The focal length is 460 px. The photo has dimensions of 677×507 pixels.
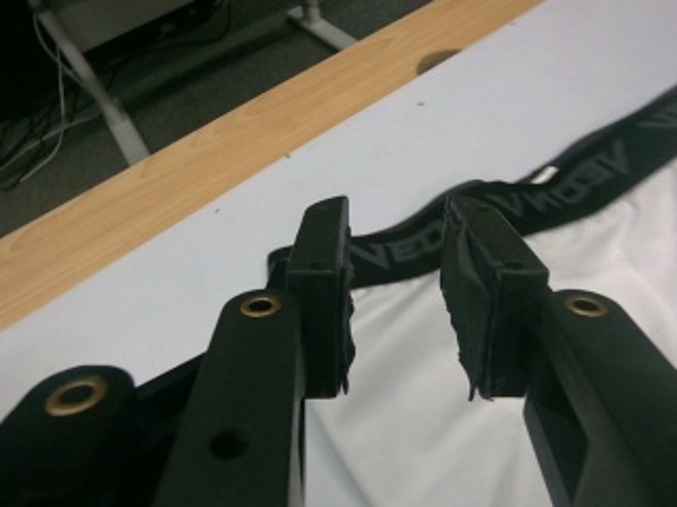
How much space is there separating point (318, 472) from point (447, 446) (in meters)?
0.050

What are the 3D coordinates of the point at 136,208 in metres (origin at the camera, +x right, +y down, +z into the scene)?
(-0.133, -0.030, 0.312)

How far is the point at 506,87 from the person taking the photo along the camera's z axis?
290 mm

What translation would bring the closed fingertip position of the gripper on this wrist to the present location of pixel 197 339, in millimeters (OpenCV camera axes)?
(-77, 45, 114)

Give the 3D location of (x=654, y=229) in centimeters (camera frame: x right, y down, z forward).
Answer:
(15.3, -1.2, 21.2)

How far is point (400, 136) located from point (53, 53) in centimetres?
143.8

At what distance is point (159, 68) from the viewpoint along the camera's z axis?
1.690 meters

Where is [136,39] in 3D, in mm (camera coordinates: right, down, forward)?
(-722, -771, 1684)

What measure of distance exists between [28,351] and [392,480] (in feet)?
0.617

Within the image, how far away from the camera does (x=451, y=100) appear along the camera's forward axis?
0.957 feet

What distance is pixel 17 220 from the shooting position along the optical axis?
4.340 feet

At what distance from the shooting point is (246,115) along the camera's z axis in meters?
0.353

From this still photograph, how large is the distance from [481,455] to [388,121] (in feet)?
0.662

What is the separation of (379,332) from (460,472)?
0.216ft

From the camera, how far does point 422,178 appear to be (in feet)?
0.841

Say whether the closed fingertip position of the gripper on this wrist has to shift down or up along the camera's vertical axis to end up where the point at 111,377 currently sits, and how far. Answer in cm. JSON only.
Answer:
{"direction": "down", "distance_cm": 2.1}

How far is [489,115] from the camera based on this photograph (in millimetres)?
278

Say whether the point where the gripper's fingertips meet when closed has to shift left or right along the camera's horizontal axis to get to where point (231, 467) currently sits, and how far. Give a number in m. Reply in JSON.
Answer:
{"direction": "left", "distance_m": 0.023}

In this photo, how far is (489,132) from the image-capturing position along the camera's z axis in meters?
0.269

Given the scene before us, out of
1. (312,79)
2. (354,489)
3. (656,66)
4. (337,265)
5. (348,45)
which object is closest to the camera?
(337,265)

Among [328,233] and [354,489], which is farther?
[354,489]

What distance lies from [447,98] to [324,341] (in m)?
0.254

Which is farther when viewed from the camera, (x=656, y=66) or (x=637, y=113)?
(x=656, y=66)

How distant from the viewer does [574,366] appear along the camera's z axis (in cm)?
6.3

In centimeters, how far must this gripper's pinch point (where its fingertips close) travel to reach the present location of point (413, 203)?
14.4

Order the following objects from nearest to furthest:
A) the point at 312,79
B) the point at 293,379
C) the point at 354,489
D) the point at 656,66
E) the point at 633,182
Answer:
the point at 293,379 < the point at 354,489 < the point at 633,182 < the point at 656,66 < the point at 312,79
